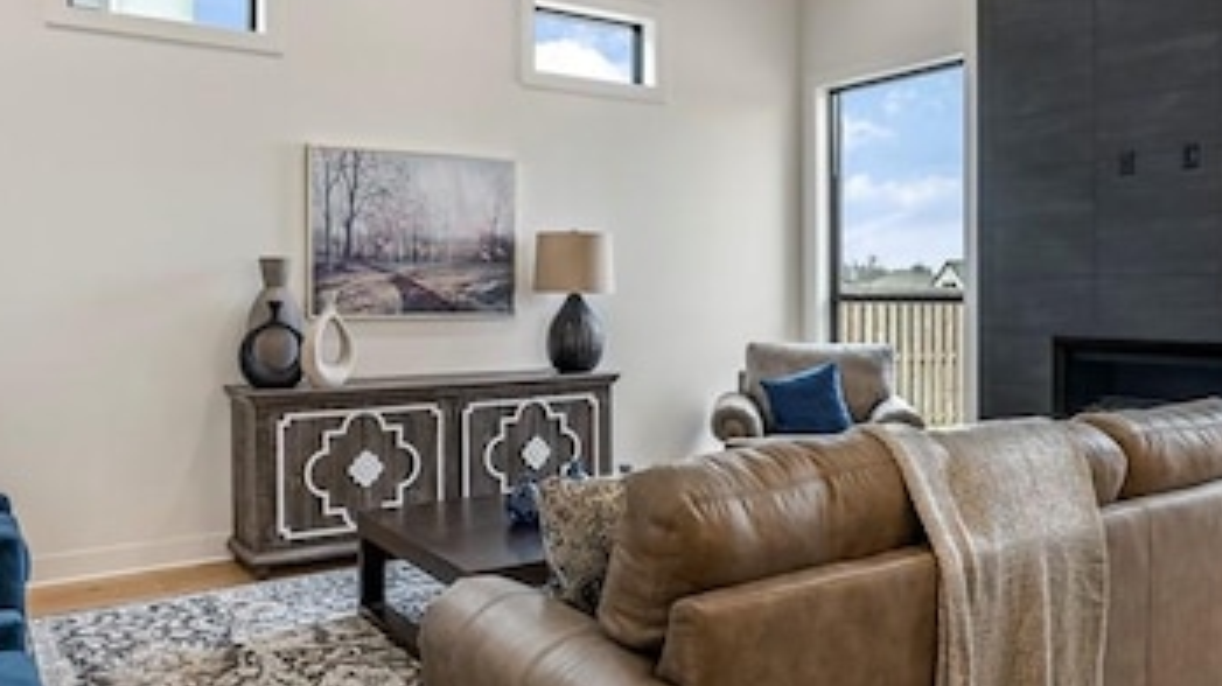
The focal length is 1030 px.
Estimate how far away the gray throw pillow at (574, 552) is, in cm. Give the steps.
Endpoints: (584, 474), (584, 612)
Physical span ≈ 27.3 cm
Apparent span = 612 - 474 = 138 px
Distance from the camera = focal length · physical span / apparent span = 1030 · 27.3 / 138 = 203.8 cm
